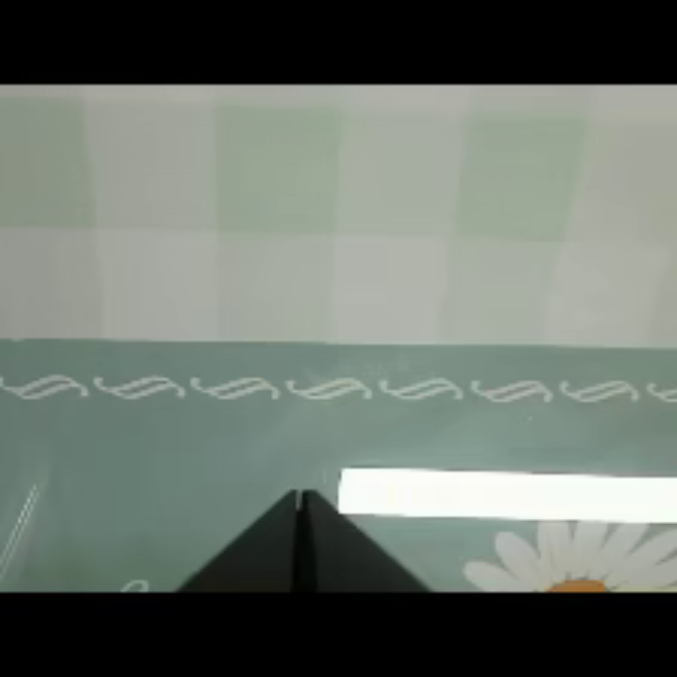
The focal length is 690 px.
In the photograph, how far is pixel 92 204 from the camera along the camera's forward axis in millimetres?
238

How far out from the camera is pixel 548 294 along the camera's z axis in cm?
26.6

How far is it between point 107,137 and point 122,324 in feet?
0.22

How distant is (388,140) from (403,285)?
53 millimetres

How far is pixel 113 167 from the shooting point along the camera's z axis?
0.764ft

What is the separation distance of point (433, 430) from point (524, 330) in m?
0.06

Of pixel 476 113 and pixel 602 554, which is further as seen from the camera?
pixel 602 554

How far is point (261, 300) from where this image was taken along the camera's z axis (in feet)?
0.85

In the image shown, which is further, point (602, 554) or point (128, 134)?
point (602, 554)

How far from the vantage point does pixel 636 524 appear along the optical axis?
1.042ft

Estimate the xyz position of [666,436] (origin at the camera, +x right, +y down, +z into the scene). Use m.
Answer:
(0.160, 0.026, 0.299)

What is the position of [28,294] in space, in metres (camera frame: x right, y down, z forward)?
(-0.096, -0.030, 0.252)

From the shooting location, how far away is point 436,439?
0.29 m

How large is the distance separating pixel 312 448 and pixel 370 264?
83 mm

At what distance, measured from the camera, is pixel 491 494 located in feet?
1.01

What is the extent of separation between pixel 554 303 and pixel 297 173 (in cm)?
11.2

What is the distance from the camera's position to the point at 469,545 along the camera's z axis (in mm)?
321

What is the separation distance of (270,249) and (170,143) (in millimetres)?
49

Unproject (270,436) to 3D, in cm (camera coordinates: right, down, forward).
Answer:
(-1.0, 2.5, 28.8)

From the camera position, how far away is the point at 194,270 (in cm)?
25.2
